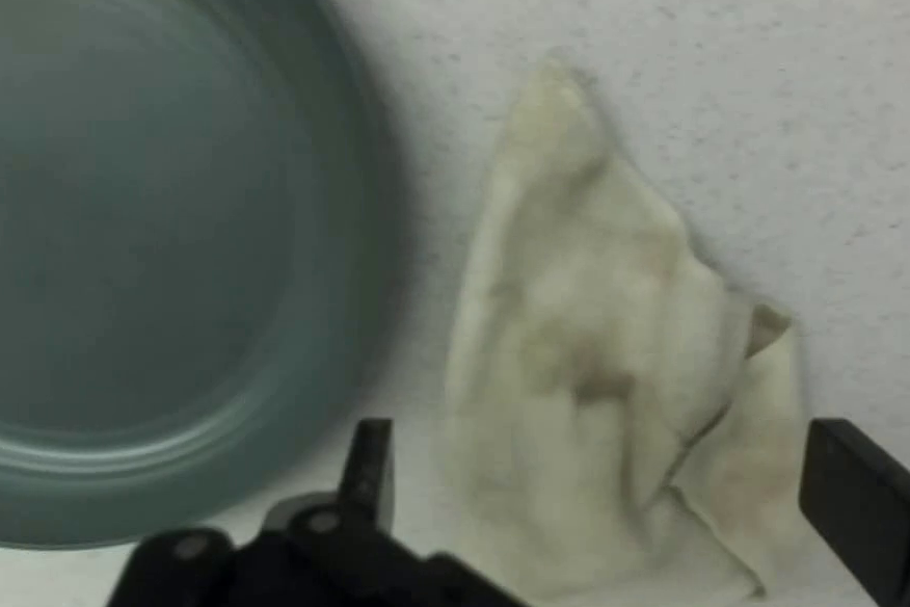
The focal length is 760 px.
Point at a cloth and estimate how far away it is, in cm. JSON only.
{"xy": [579, 282], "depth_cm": 28.7}
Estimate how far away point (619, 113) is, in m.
0.274
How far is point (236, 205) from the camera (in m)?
0.279
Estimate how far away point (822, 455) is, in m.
0.152
